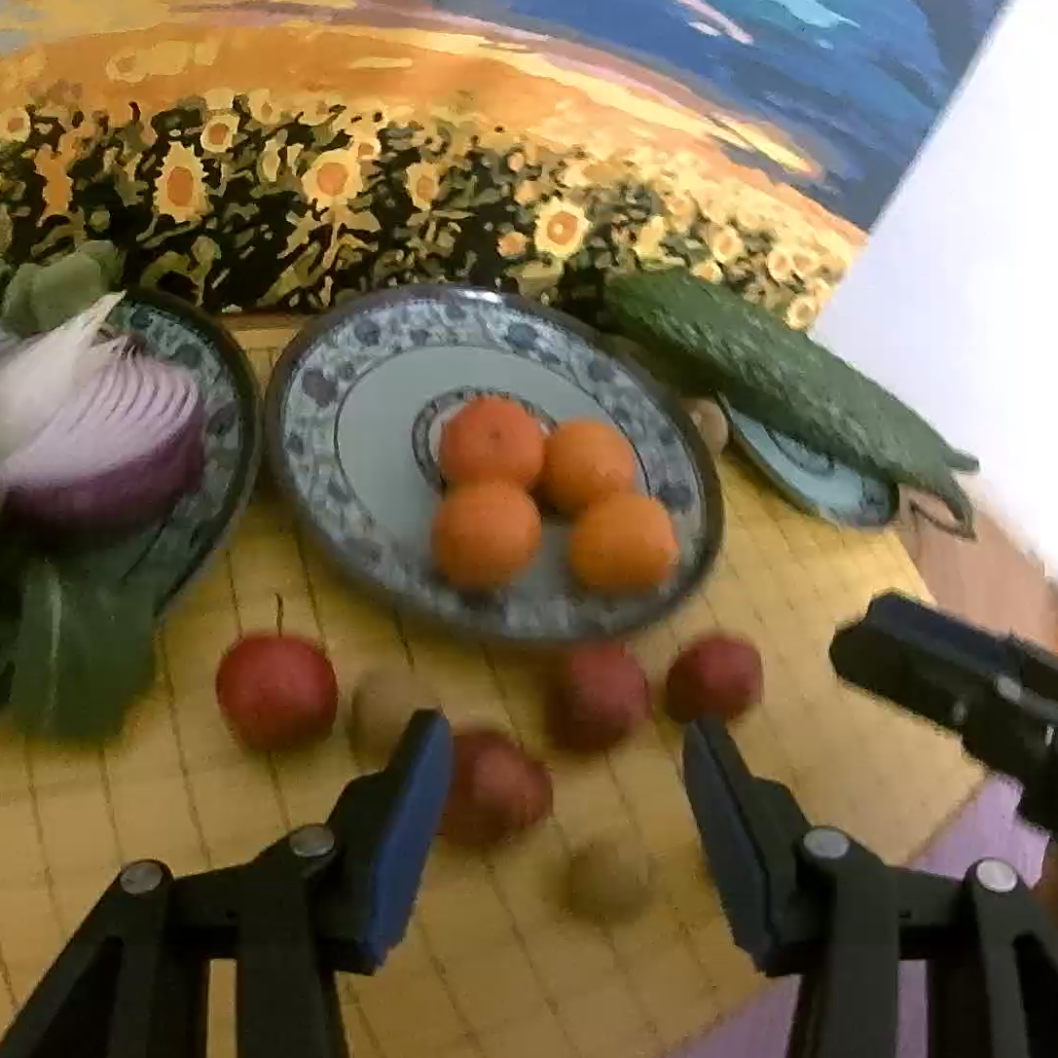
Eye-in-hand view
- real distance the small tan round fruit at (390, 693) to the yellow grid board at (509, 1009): 4 inches
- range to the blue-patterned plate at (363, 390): 8 inches
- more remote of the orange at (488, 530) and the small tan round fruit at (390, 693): the orange
